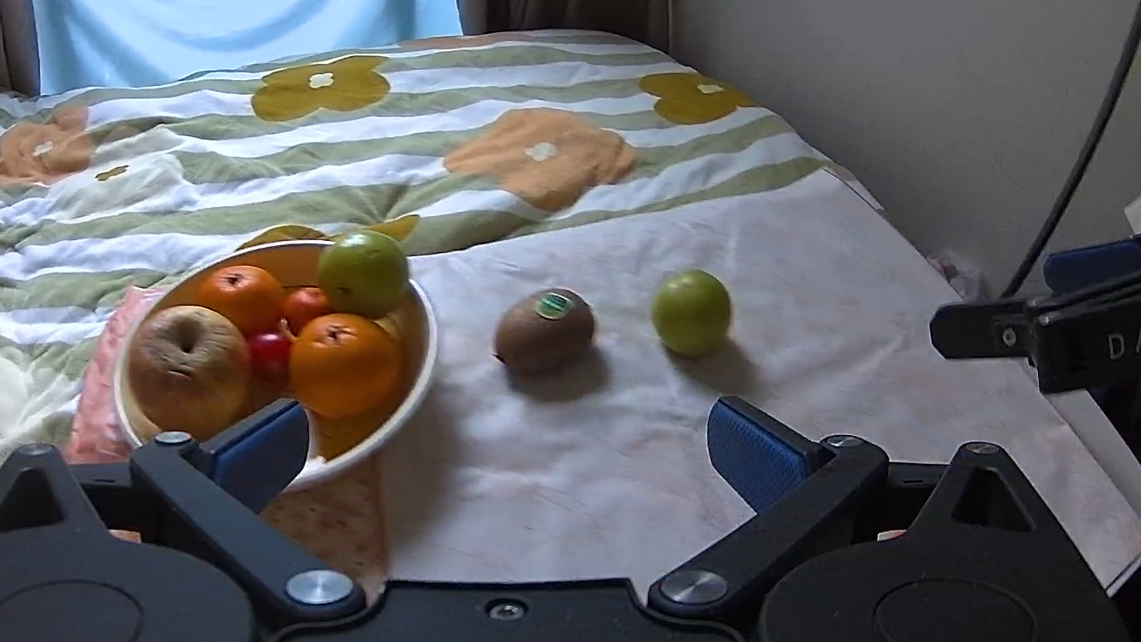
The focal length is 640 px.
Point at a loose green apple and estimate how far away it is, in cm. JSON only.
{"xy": [690, 312], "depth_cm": 37.0}
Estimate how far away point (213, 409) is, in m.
0.29
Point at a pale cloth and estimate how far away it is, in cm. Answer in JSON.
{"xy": [605, 487], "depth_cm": 31.2}
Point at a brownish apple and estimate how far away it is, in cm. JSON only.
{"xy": [190, 369], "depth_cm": 28.9}
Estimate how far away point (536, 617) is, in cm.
5.6
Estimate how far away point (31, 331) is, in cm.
64.7
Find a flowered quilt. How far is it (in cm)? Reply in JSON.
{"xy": [367, 145], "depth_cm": 97.4}
